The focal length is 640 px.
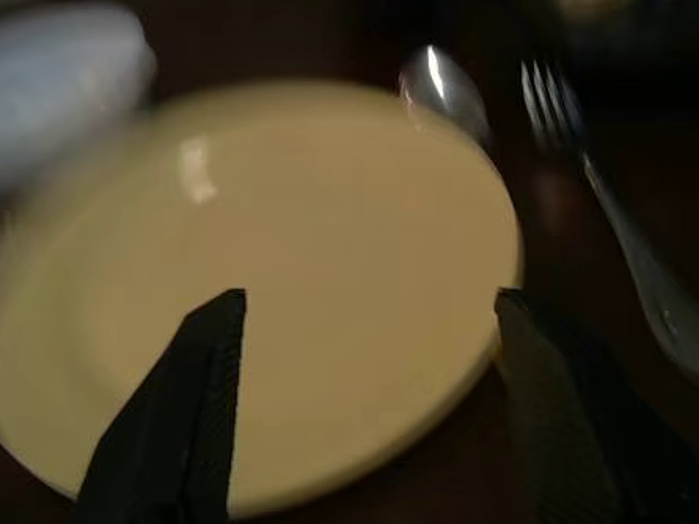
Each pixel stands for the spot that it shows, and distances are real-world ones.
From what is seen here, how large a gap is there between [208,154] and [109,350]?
0.11m

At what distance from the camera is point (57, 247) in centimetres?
26.4

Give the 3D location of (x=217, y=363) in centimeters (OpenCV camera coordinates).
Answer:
(-1.8, 1.3, 8.4)

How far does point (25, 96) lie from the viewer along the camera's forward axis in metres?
0.36

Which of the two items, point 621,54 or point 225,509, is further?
point 621,54

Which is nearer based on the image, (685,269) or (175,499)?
(175,499)

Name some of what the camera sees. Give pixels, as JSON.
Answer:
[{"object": "plate", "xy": [256, 284]}]

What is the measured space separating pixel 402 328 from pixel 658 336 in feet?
0.24

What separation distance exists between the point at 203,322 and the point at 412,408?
0.346ft

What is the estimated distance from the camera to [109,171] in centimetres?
29.2

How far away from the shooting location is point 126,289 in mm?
250

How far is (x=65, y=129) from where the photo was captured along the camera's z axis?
0.28 meters

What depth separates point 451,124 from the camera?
0.910 ft

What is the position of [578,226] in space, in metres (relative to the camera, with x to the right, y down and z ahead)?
(0.080, -0.013, 0.231)

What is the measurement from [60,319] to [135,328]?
3.2 centimetres

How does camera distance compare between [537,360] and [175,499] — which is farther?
[537,360]

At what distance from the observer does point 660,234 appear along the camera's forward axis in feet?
0.73

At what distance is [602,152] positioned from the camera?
25.9 centimetres
